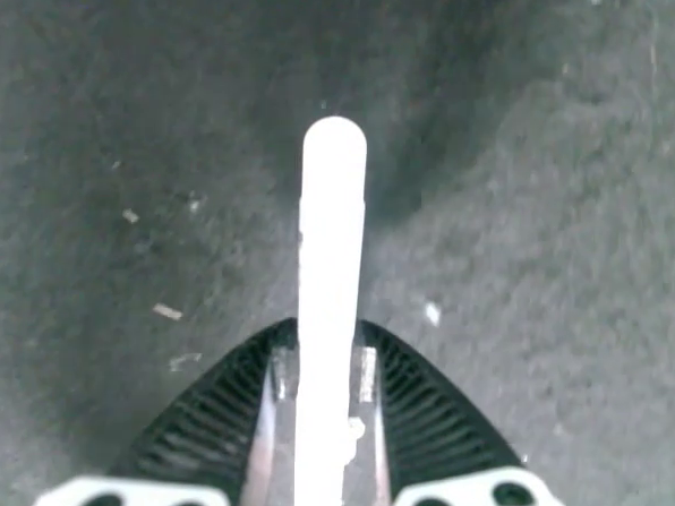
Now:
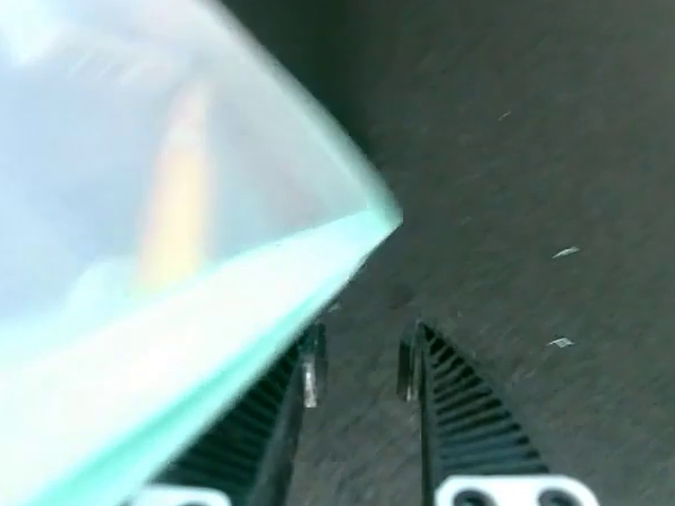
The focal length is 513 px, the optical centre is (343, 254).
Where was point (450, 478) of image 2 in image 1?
on the gripper
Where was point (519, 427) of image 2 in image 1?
on the gripper
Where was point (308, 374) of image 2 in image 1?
on the gripper
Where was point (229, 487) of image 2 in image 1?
on the gripper
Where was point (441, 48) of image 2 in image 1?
out of view
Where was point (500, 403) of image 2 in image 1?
on the gripper
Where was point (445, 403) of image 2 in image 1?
on the gripper
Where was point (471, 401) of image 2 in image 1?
on the gripper
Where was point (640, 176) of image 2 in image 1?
out of view
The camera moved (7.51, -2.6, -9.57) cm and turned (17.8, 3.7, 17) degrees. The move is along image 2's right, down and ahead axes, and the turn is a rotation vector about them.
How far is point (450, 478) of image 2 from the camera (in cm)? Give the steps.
Match in image 1: it moves with the camera, so can't triangulate
Depth by eye ≈ 8.1 cm
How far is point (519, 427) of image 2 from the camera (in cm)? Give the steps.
Match in image 1: it moves with the camera, so can't triangulate
Depth by eye ≈ 9.4 cm
